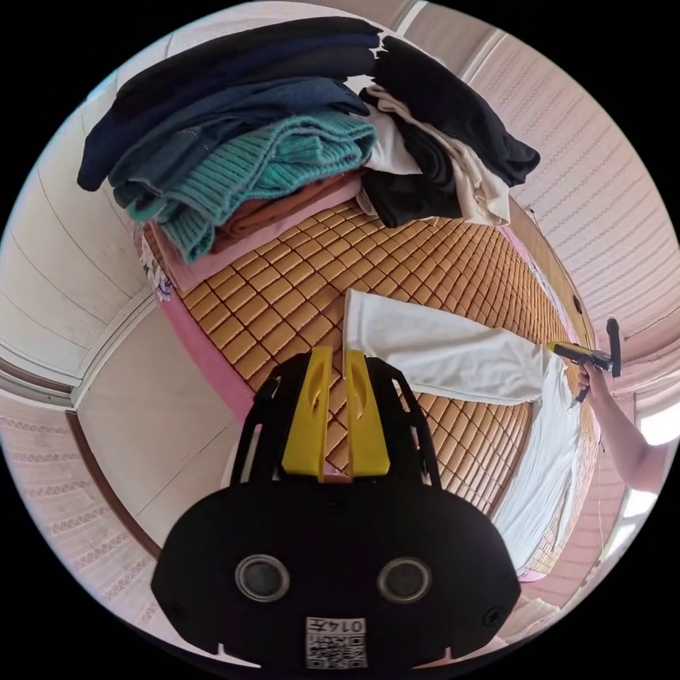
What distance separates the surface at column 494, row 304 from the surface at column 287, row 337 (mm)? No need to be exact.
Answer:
421 mm.
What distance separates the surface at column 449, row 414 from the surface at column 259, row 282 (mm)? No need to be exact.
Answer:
317 mm.
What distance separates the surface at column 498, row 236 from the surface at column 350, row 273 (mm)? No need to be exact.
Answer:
610 mm.
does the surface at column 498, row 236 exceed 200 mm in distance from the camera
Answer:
Yes.
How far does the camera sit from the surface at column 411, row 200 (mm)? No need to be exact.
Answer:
250 mm.
